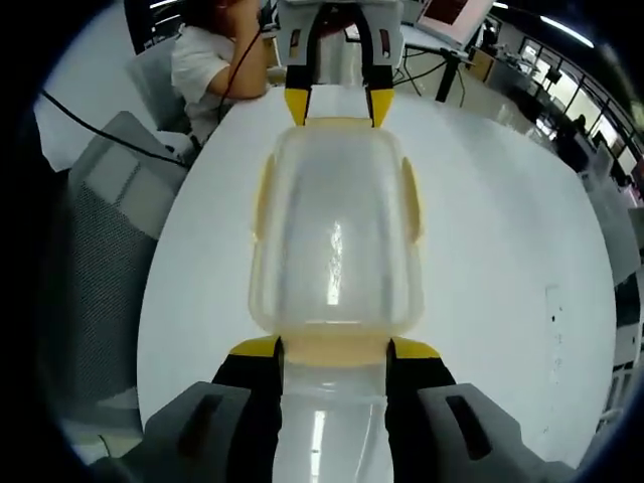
### Tell which is farther away: pixel <213, 109> or pixel <209, 379>.
Pixel <213, 109>.

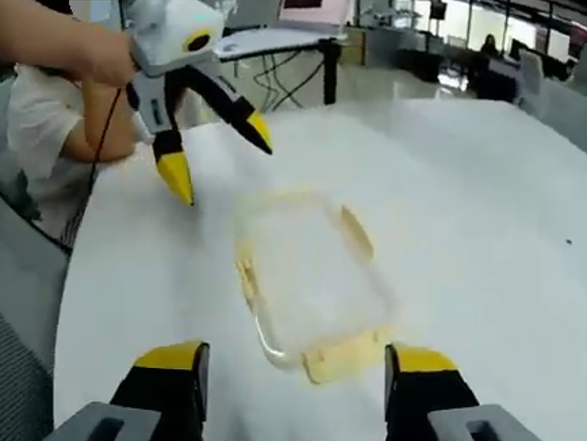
### Tell which is farther away: the yellow latch located at <345, 361> or pixel <106, 263>.
Pixel <106, 263>.

